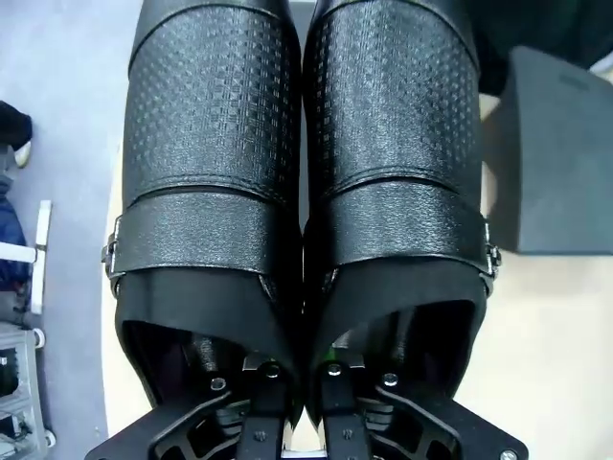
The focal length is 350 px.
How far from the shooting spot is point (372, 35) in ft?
0.35

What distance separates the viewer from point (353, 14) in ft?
0.35

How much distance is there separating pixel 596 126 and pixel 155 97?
50.7 centimetres

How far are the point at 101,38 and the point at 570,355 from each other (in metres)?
2.15

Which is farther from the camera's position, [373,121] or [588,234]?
[588,234]

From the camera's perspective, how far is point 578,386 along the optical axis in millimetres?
376

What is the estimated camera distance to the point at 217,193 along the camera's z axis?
0.317ft

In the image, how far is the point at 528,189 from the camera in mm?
335

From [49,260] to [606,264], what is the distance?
181.3 cm

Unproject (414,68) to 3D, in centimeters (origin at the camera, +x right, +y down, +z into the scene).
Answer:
(3.7, -5.7, 10.6)

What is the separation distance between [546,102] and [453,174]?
0.36 metres

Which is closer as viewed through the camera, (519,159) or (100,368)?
(519,159)

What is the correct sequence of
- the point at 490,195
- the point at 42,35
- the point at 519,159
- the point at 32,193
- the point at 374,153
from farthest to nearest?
the point at 42,35, the point at 32,193, the point at 490,195, the point at 519,159, the point at 374,153

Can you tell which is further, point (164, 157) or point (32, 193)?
point (32, 193)

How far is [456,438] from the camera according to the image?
78 millimetres

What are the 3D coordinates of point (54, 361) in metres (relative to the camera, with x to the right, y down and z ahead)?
(-1.112, 0.558, 1.175)

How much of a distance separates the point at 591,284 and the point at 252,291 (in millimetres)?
550

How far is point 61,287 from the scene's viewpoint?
48.10 inches

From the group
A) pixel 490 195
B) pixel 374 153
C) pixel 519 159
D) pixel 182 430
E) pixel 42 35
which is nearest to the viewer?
pixel 182 430

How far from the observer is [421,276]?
9.5cm

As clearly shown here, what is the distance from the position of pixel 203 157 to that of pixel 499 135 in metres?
0.40

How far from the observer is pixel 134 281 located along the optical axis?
0.297 feet

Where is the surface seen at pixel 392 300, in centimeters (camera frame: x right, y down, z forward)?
(2.4, 1.8, 9.4)
